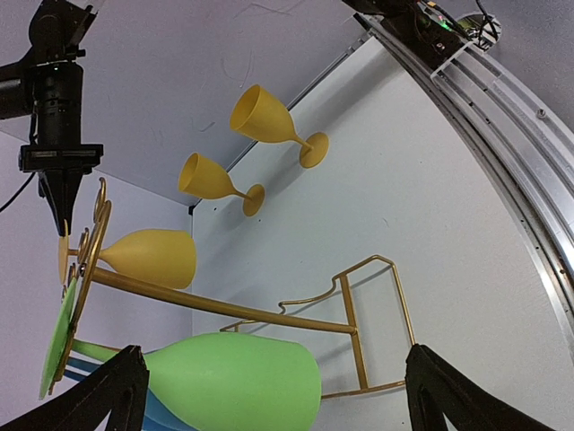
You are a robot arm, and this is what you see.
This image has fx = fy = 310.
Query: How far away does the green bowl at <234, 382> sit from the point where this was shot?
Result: ~0.164 metres
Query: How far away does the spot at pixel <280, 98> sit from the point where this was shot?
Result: ~0.718 metres
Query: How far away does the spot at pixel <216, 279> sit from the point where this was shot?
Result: ~0.692 metres
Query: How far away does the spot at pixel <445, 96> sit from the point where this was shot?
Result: ~0.379 metres
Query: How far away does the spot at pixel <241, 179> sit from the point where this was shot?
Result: ~0.751 metres
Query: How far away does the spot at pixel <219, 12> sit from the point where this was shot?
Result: ~0.530 metres
